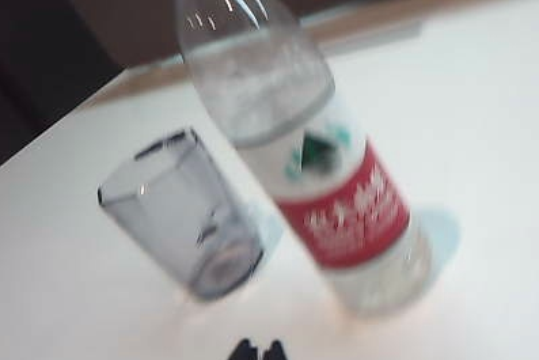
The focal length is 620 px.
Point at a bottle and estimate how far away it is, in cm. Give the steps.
Location: (261, 75)
Opposite edges: (235, 146), (334, 86)
Span in the image = sqrt((334 - 235)**2 + (146 - 86)**2) = 116 px
Real span ~ 5.5 cm
Distance = focal length * real span / span in the image = 620 * 5.5 / 116 = 29.4 cm
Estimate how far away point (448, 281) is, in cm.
33.5
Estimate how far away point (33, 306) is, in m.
0.579
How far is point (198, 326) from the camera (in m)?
0.418
